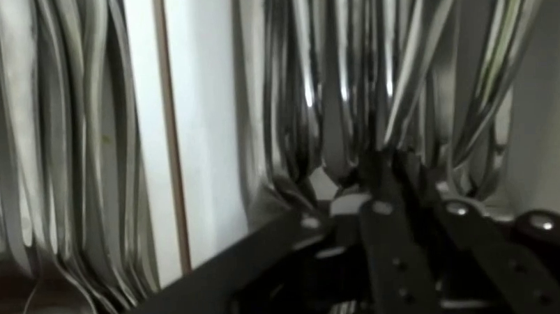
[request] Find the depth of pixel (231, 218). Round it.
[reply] Its depth is about 17 centimeters.
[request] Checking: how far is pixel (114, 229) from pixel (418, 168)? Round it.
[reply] ~12 centimeters
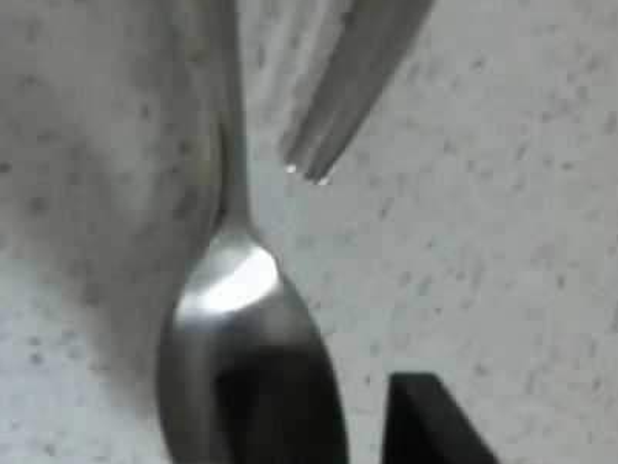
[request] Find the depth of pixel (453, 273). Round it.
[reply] Its depth is about 22 centimeters.
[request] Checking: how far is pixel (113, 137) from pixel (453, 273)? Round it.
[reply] ~8 centimeters
